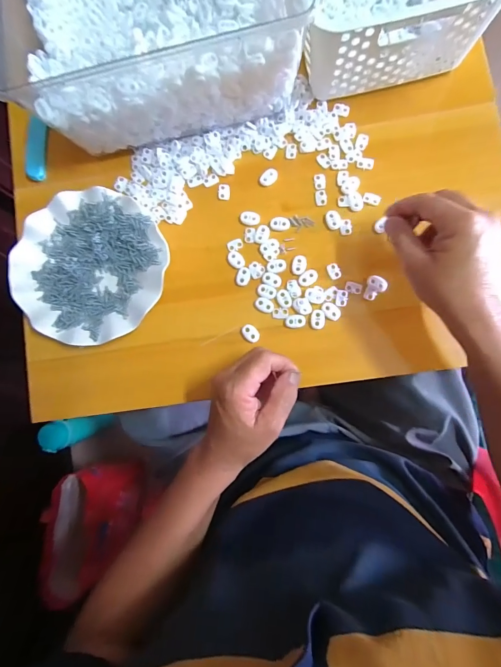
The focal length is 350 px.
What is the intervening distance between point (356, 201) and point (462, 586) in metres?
0.372

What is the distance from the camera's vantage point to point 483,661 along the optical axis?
0.645ft

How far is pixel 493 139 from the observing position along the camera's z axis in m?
0.408

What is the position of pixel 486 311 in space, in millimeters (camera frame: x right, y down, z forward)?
(194, -18, 288)

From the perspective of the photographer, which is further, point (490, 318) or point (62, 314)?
point (62, 314)

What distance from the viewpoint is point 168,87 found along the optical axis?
344 mm

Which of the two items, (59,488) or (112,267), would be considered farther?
(59,488)

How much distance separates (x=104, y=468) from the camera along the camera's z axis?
2.858ft

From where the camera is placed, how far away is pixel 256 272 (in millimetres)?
414

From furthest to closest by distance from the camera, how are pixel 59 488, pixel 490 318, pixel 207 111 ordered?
pixel 59 488
pixel 207 111
pixel 490 318

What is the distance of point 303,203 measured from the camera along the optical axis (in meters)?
0.418

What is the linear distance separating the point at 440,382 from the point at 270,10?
0.458m

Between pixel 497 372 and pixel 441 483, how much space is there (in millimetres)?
184

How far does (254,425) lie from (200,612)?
14.8 cm

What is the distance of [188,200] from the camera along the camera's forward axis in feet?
1.413

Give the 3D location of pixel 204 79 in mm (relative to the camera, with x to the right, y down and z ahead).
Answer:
(-44, -245, 337)

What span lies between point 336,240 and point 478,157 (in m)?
0.200

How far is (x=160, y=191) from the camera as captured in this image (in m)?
0.431

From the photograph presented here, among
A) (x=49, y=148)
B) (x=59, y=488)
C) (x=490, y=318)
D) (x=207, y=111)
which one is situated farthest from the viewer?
(x=59, y=488)

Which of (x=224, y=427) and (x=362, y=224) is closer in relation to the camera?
(x=224, y=427)

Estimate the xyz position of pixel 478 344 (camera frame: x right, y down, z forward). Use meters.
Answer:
(0.193, 0.009, 0.296)

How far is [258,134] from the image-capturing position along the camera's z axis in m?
0.425

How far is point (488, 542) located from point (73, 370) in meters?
0.535
